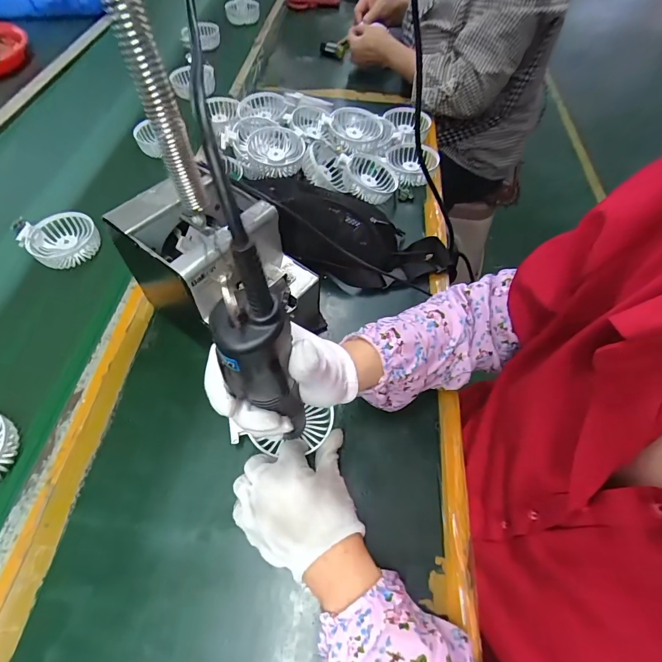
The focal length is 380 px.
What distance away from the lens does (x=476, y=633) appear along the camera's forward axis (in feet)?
1.030

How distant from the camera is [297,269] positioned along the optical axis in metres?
0.423

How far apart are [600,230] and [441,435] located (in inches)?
9.65

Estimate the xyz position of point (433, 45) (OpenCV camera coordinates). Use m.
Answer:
(0.193, -0.537, 0.707)

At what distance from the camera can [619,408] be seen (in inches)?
8.35

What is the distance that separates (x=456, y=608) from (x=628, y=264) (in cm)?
30.4

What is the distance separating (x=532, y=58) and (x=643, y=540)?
0.827 m

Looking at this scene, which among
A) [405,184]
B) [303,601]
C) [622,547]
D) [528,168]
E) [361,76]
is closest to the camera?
[622,547]

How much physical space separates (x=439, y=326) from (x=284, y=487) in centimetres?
20.1

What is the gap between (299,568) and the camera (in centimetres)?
29.9

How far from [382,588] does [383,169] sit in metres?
0.573

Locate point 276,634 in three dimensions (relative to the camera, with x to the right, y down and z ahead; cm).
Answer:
(-4.6, 25.7, 31.8)

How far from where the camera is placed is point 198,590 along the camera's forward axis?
1.095 feet

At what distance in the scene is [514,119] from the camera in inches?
32.37

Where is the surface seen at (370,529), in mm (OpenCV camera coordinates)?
(39, 192, 362)

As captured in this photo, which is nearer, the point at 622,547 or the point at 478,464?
the point at 622,547

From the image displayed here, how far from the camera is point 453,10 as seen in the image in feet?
2.212

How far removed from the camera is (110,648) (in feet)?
1.018

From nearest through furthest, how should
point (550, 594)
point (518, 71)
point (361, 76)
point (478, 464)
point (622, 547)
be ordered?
point (622, 547)
point (550, 594)
point (478, 464)
point (518, 71)
point (361, 76)

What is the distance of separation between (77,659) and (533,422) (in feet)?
1.355

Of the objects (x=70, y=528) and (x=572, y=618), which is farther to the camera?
(x=70, y=528)

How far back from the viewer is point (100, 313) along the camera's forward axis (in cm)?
99.3

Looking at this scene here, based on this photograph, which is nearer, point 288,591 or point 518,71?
point 288,591
